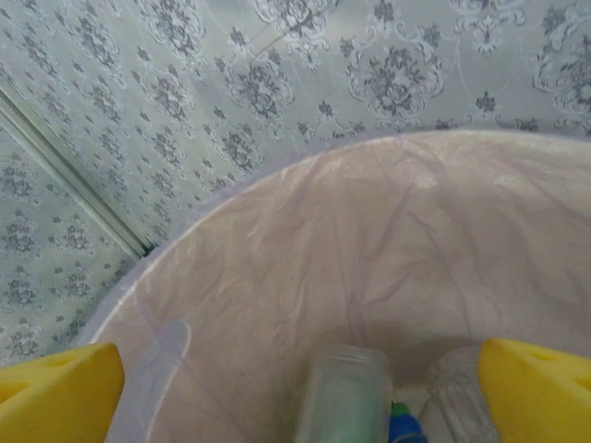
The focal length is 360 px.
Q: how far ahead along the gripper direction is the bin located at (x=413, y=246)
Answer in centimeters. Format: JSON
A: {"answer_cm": 14.6}
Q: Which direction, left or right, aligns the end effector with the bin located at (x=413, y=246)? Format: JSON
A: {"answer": "right"}
